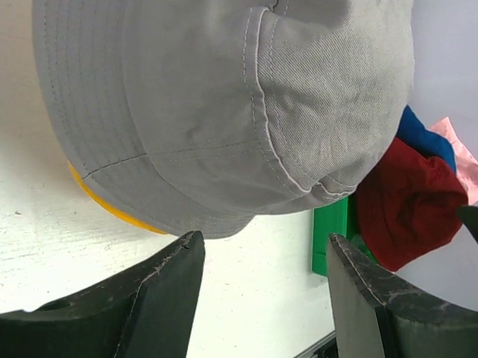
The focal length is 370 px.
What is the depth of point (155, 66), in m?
0.172
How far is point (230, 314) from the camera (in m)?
0.452
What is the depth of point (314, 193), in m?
0.206
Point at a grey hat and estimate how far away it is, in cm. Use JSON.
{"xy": [220, 95], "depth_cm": 16.1}
